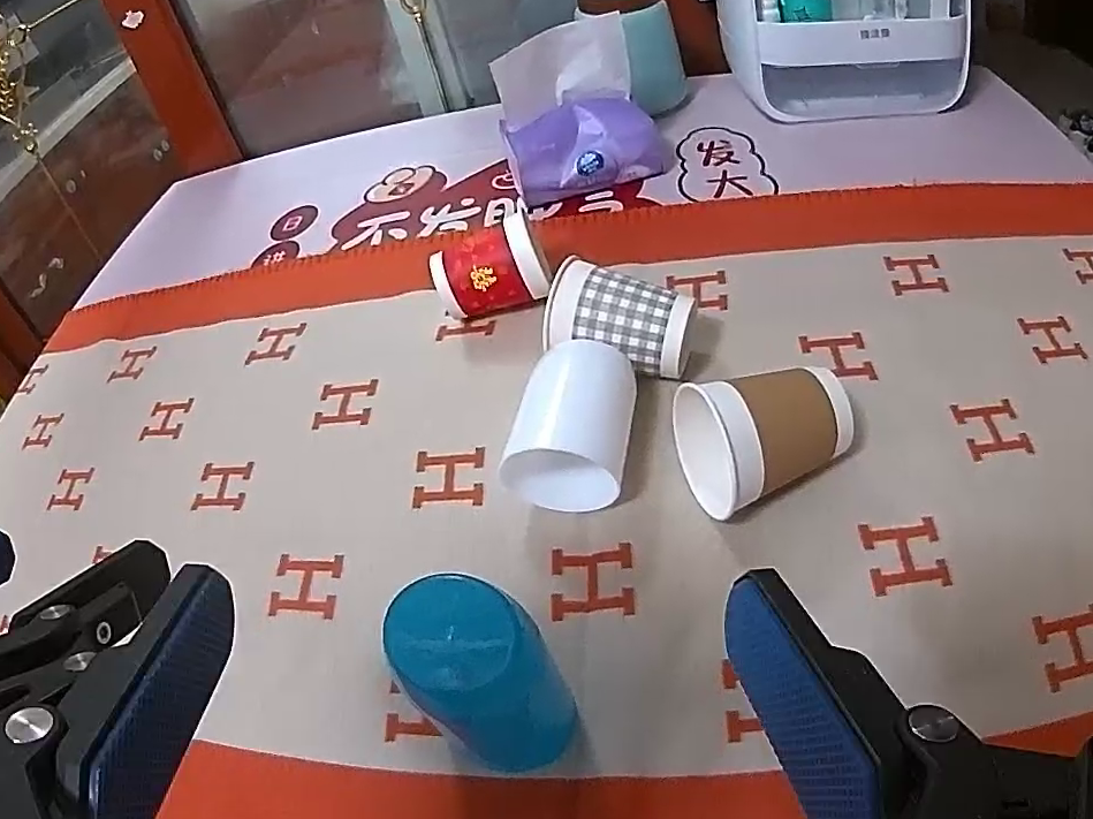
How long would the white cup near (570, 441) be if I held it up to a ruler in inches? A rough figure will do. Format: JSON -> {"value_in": 4}
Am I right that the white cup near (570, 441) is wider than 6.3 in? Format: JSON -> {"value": false}
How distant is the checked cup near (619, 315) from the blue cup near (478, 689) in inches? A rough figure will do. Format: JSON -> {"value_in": 10}
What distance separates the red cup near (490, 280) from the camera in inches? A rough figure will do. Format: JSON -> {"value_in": 20}
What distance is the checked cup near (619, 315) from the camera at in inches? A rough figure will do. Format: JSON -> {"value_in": 17}
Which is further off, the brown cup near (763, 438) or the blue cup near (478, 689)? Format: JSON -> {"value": "brown cup"}
